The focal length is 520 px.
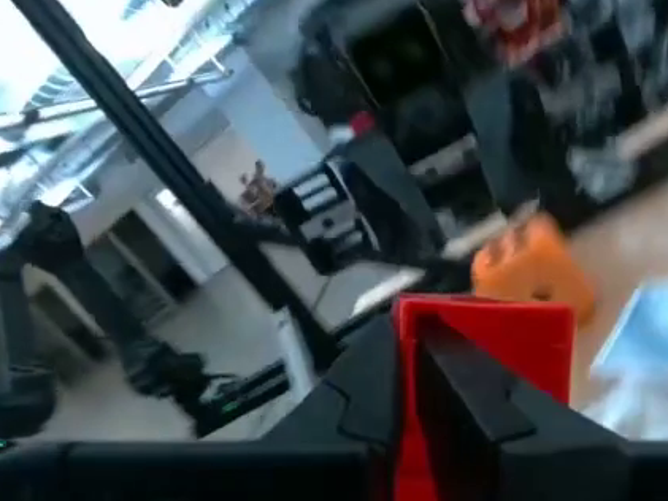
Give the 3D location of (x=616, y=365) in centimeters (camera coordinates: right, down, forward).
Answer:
(19.1, 7.8, 33.9)

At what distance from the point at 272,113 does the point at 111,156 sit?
54.29 inches

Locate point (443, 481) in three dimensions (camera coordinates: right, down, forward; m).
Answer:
(0.017, 0.036, 0.080)

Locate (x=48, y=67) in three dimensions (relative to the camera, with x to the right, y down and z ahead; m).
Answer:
(-2.042, -1.312, 3.710)

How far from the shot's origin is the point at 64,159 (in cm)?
423.6

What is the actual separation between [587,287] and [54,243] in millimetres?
646

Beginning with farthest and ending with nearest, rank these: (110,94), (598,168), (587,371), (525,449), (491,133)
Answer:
(110,94)
(598,168)
(587,371)
(491,133)
(525,449)

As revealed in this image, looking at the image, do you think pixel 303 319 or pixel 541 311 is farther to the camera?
pixel 303 319

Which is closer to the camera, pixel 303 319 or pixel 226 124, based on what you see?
pixel 303 319

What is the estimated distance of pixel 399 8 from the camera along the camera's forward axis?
0.248 m

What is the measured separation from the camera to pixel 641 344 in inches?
13.32

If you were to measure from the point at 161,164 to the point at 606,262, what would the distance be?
1.659 ft

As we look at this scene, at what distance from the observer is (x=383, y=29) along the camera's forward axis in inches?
9.95

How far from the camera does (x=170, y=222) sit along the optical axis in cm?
444.4

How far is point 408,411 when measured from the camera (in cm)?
9.5

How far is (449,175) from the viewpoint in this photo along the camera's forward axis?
0.262m

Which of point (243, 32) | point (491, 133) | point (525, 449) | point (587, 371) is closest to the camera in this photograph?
point (525, 449)

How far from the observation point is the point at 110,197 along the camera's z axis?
14.316 ft

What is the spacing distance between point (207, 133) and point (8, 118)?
1.445 m

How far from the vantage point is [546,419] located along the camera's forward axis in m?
0.061

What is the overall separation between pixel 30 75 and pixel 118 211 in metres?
1.206

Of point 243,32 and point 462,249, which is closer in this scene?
point 462,249

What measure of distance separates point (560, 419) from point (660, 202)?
537 millimetres
